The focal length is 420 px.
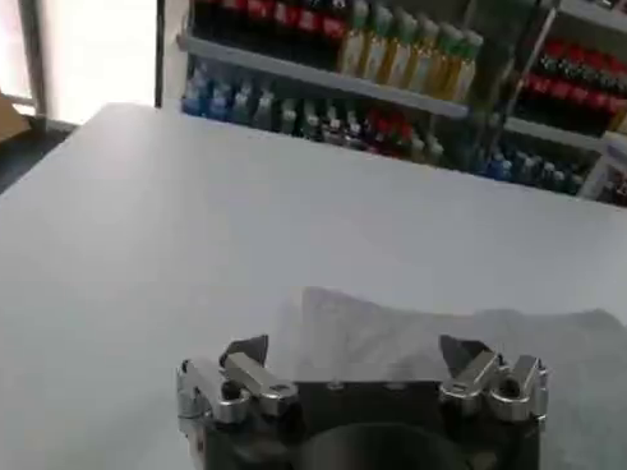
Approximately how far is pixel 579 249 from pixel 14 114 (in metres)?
2.04

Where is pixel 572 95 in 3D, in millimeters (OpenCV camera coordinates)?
(842, -453, 1326)

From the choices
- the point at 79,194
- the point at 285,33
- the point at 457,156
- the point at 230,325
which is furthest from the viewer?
the point at 457,156

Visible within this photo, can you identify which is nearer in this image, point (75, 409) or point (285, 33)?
point (75, 409)

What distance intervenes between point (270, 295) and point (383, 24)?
1.13m

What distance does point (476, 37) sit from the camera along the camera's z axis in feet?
4.07

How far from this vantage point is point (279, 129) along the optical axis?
136.0 centimetres

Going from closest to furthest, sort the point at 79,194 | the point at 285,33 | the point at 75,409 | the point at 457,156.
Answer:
the point at 75,409, the point at 79,194, the point at 285,33, the point at 457,156

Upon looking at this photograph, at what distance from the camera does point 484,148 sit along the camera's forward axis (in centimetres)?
127.0

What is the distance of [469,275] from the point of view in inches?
15.63

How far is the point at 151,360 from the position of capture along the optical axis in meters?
0.24

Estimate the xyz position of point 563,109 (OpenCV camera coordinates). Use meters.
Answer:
(0.837, -0.420, 1.367)

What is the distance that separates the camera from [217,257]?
335 millimetres

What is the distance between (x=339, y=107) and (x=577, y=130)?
0.82 metres

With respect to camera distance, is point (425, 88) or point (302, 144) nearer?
point (302, 144)

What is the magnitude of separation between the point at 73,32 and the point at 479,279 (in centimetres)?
196.4

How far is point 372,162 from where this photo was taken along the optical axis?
567 mm

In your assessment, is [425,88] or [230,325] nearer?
[230,325]

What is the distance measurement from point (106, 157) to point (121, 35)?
5.377 ft

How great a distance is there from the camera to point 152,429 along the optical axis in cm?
21.2

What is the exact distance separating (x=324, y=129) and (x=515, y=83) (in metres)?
0.57

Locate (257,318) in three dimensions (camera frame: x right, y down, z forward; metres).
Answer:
(-0.038, 0.057, 0.290)

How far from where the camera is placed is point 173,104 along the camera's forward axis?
128.5 centimetres
